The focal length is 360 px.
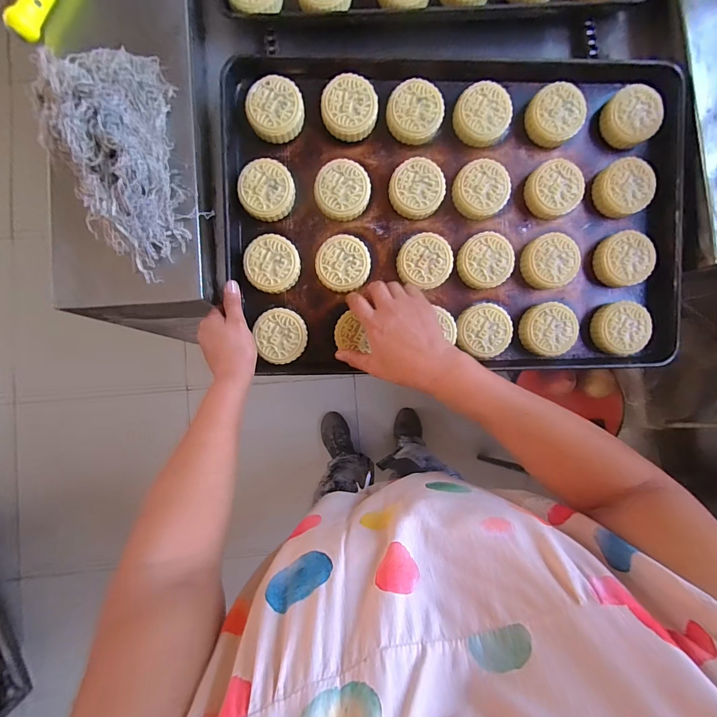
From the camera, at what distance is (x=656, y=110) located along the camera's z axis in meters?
0.472

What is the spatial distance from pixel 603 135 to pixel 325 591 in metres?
0.635

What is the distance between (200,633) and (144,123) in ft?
1.642

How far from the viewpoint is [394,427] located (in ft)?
4.351

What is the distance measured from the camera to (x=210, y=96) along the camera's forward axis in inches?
20.22

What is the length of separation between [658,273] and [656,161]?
5.89 inches

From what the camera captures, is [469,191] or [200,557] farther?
[469,191]

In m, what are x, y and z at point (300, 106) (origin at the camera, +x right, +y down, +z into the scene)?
(-0.074, -0.321, 0.462)

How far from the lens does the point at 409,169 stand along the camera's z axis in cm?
47.0

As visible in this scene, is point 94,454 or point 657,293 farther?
point 94,454

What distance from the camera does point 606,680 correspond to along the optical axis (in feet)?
0.566

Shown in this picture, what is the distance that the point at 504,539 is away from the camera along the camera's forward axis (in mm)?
257

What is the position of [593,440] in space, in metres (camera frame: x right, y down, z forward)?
(0.211, 0.074, 0.327)

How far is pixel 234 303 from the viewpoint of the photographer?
0.454 m

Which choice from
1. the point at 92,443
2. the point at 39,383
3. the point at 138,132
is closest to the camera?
the point at 138,132

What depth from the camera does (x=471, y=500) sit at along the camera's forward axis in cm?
31.0

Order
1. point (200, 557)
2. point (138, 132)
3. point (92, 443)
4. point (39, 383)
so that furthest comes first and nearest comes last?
point (92, 443) > point (39, 383) > point (138, 132) > point (200, 557)

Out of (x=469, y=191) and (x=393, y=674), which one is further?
(x=469, y=191)

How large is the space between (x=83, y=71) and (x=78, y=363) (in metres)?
1.438

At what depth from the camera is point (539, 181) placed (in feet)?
1.563

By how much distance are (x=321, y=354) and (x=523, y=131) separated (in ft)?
1.338

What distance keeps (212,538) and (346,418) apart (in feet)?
3.419

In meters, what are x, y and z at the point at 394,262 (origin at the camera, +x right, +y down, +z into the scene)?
(0.049, -0.131, 0.496)
